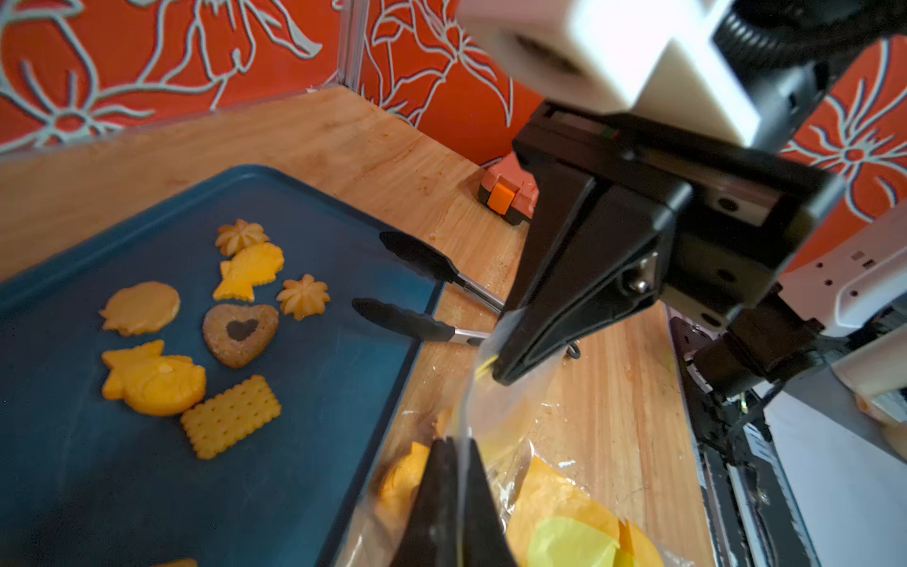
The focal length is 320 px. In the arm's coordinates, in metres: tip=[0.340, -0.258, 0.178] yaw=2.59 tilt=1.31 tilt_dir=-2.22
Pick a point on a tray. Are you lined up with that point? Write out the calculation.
Tray: at (320, 392)
Spot straight below the gripper: (377, 552)
Error right in the image: about -0.060 m
Error up in the image: about 0.086 m
Image right, in the arm's axes = (cos(yaw), sin(yaw)) = (cos(2.59), sin(2.59)) = (-0.852, 0.524)
Image up, in the arm's axes = (-sin(yaw), cos(yaw)) = (-0.524, -0.852)
Move = error right * image right + error up * image up = -0.060 * (-0.852, 0.524) + 0.086 * (-0.524, -0.852) = (0.006, -0.105) m
New position = tip + move = (0.340, -0.258) + (0.006, -0.105) = (0.346, -0.363) m
Length of the move = sqrt(0.006^2 + (-0.105)^2) = 0.105 m
Lined up (within 0.02 m)? 0.105 >= 0.02, so no
